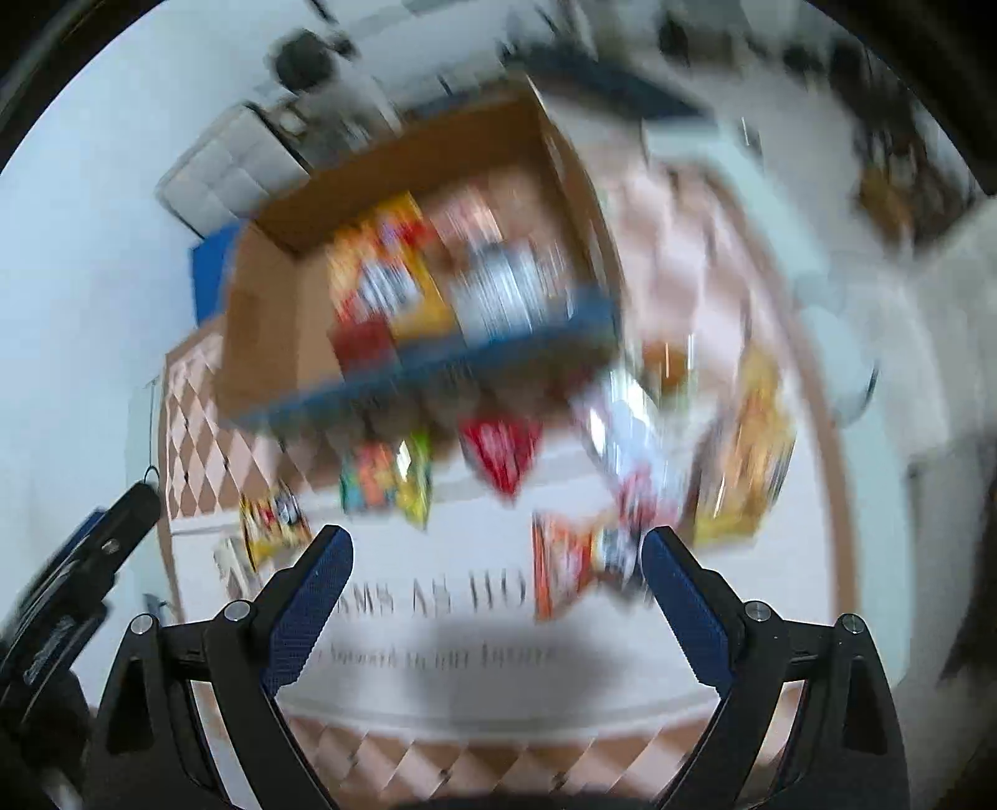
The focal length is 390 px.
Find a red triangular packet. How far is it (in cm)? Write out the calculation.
Pixel: (502, 449)
Edges: (459, 441), (533, 465)
Span in the image = √((533 - 459)² + (465 - 441)²) = 78 px
Actual span ≈ 5.9 cm
Distance = focal length · actual span / span in the image = 390 · 5.9 / 78 = 29.5 cm
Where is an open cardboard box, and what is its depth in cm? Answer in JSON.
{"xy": [275, 324], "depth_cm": 35.0}
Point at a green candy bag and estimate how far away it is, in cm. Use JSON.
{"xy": [387, 480], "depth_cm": 30.3}
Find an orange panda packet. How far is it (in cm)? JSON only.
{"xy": [564, 567], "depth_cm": 25.0}
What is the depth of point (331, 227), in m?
0.368
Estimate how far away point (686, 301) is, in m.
0.287
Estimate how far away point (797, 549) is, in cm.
22.9
